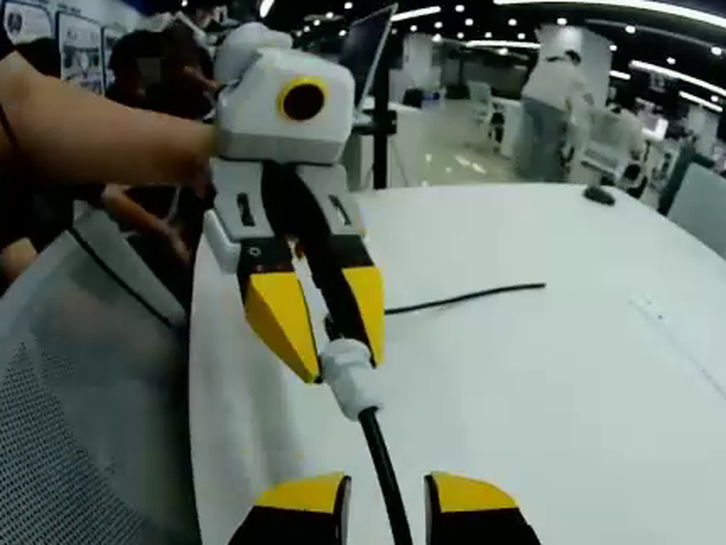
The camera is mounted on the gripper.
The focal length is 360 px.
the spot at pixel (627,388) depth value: 29.7 cm
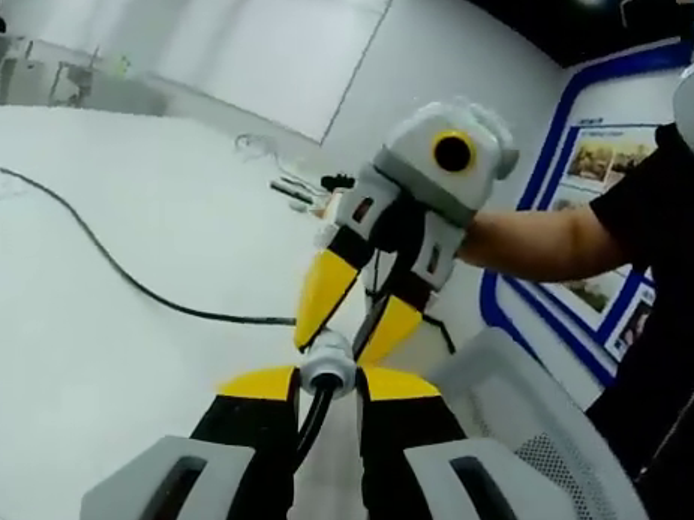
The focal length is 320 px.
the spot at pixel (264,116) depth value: 222.9 cm
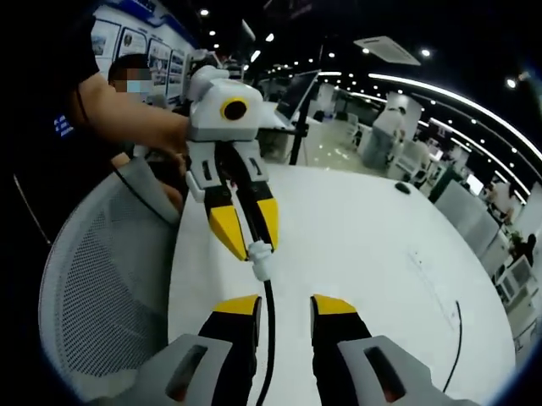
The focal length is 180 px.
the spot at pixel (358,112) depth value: 476.2 cm
